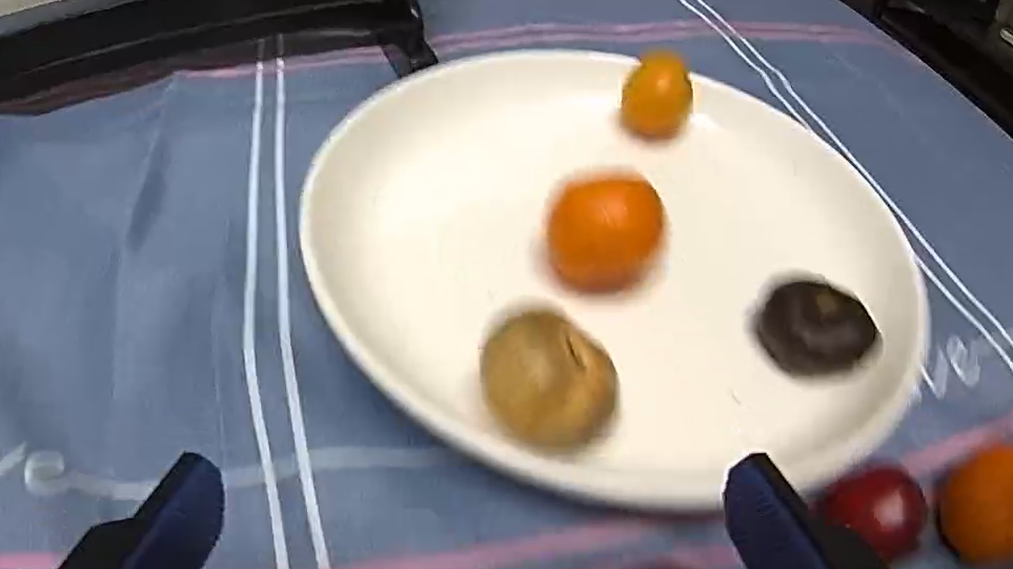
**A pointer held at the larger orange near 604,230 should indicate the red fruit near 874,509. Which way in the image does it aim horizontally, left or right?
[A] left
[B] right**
[B] right

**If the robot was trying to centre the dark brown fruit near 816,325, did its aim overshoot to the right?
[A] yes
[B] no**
[B] no

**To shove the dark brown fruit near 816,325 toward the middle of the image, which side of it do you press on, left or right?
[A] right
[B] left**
[A] right

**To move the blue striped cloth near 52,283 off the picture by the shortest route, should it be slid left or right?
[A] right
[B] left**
[B] left

